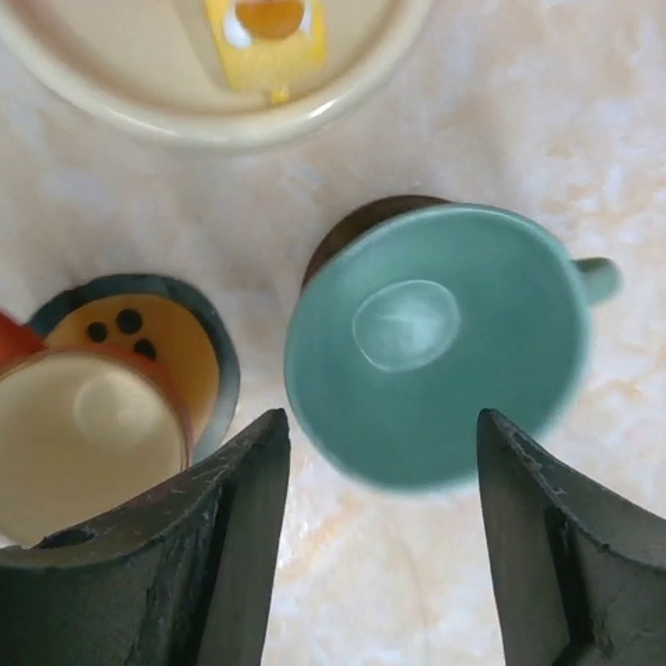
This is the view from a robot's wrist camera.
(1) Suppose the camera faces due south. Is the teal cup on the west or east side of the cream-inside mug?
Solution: west
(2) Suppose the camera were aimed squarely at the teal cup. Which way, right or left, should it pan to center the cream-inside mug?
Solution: left
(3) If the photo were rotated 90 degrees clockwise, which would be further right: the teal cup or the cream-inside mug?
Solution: the teal cup
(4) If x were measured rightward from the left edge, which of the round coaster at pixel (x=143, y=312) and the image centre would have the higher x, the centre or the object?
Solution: the centre
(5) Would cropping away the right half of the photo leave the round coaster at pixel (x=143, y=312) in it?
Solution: yes
